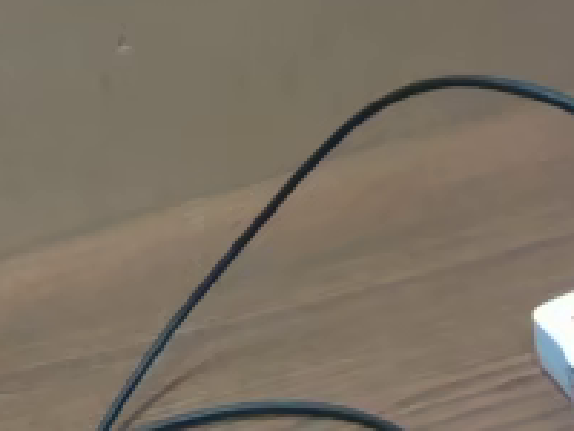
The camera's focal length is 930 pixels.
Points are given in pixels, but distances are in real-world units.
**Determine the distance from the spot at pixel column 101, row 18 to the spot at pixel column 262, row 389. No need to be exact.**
27 cm

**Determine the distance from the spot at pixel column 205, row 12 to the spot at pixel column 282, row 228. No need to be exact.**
14 cm

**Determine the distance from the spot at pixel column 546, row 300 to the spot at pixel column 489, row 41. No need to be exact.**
24 cm

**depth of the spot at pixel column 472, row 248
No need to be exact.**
51 cm

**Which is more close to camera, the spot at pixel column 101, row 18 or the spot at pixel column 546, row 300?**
The spot at pixel column 546, row 300

